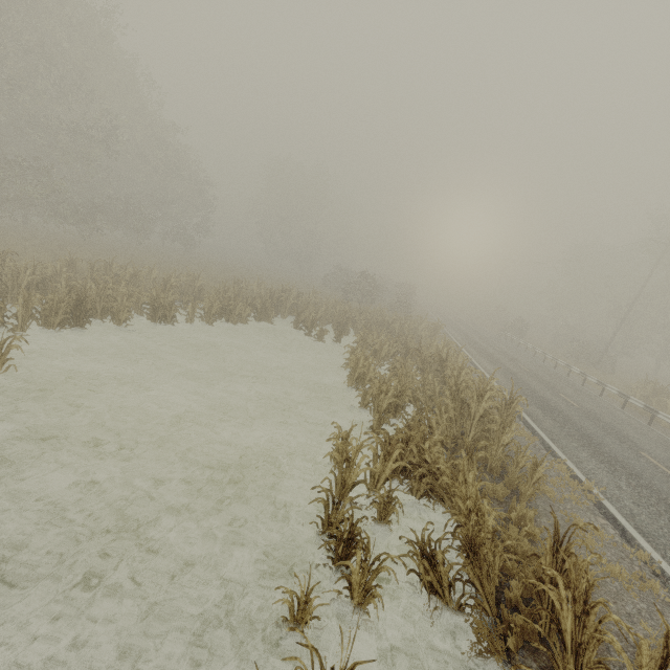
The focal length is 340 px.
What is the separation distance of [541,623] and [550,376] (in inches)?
817

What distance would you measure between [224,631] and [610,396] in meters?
25.4

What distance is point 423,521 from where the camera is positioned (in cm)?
708

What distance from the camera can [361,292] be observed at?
33969mm

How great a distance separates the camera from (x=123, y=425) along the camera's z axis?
7852mm

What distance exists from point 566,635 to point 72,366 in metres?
12.2

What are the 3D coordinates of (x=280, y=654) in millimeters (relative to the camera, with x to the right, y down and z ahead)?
(-693, 4035, 4227)

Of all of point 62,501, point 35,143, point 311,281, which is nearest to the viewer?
point 62,501

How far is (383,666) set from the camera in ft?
14.4

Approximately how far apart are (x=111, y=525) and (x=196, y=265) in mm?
30935

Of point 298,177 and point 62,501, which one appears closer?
point 62,501

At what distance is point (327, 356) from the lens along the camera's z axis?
17312mm

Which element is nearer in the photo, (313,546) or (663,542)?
(313,546)

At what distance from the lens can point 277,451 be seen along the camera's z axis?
8352mm

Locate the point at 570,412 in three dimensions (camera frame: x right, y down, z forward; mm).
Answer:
(10030, 3328, 14297)

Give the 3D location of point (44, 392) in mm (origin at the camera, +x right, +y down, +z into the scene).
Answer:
(-7168, 1408, 8266)

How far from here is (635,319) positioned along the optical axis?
32750 millimetres

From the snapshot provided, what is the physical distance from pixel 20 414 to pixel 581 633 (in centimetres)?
1021

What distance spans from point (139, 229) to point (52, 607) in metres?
32.1

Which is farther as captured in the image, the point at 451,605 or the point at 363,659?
the point at 451,605

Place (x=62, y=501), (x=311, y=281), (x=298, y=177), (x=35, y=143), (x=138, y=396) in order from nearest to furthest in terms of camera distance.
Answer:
1. (x=62, y=501)
2. (x=138, y=396)
3. (x=35, y=143)
4. (x=311, y=281)
5. (x=298, y=177)

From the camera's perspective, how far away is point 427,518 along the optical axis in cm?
714

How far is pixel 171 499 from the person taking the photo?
6129 millimetres
